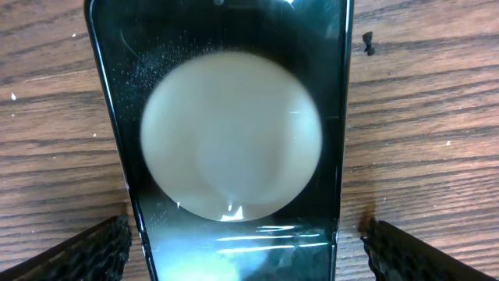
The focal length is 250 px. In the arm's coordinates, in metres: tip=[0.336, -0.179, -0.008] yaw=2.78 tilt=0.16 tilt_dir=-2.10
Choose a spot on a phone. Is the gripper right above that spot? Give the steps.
Phone: pixel (226, 254)
Spot straight below the gripper: (247, 230)
Error right in the image ≈ -0.008 m
Error up in the image ≈ -0.008 m
Image right, in the arm's axes = (cos(yaw), sin(yaw)) = (cos(2.78), sin(2.78)) = (-0.935, 0.354)
Image up, in the arm's axes = (-sin(yaw), cos(yaw)) = (-0.354, -0.935)
Move = error right × image right + error up × image up = -0.008 × (-0.935, 0.354) + (-0.008) × (-0.354, -0.935) = (0.010, 0.005) m
New position = tip + move = (0.336, -0.179) + (0.010, 0.005) = (0.346, -0.174) m
Length of the move = √(0.010² + 0.005²) = 0.011 m
Lined up (within 0.02 m)? 0.011 < 0.02, so yes
